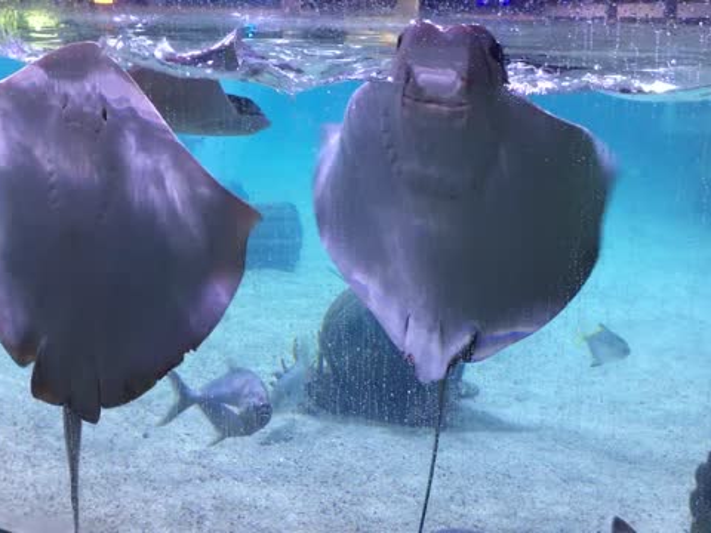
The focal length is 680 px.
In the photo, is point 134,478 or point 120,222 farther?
point 134,478

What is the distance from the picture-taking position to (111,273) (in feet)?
8.42

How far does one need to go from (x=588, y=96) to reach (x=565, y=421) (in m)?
5.15

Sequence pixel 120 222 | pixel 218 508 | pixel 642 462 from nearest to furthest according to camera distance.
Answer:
pixel 120 222
pixel 218 508
pixel 642 462

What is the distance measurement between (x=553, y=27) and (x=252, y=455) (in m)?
5.19

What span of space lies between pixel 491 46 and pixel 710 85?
725 cm

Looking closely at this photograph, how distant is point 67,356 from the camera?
8.72ft

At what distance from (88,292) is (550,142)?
1832 millimetres

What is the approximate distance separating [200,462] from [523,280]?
483cm

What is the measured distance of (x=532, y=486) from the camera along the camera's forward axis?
6482mm

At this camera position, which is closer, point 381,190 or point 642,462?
point 381,190

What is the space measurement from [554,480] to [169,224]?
548 centimetres

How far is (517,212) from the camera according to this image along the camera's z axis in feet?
8.46

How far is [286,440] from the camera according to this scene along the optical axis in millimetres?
7452

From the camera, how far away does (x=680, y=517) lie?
5.91m

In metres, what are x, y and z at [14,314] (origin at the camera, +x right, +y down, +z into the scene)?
(-1.34, 0.19, 2.67)

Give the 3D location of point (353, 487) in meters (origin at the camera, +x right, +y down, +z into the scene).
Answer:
(-0.02, 2.02, 6.17)

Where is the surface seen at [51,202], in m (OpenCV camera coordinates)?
(-1.13, -0.24, 2.53)

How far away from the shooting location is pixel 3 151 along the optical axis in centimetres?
254

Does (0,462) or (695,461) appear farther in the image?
(695,461)

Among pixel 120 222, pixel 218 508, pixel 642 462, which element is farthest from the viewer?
pixel 642 462

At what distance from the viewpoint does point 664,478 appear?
683cm

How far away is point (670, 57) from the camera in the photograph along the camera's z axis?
685cm
